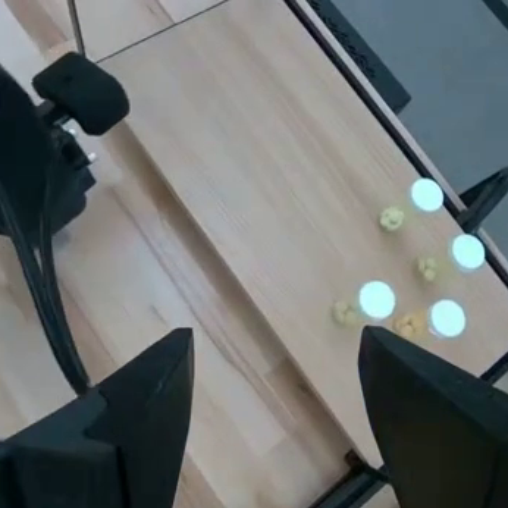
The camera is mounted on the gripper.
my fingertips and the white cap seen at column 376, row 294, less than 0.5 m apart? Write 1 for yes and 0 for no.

1

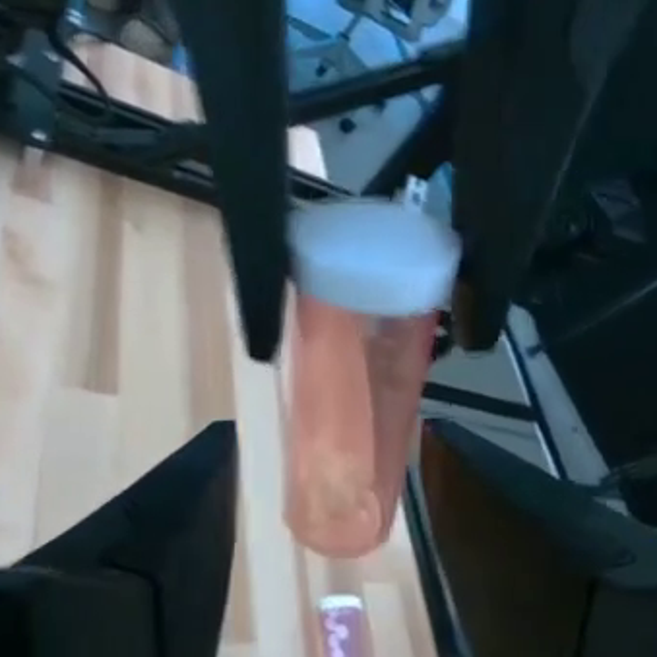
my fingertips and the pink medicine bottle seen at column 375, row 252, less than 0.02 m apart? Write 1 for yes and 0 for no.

0

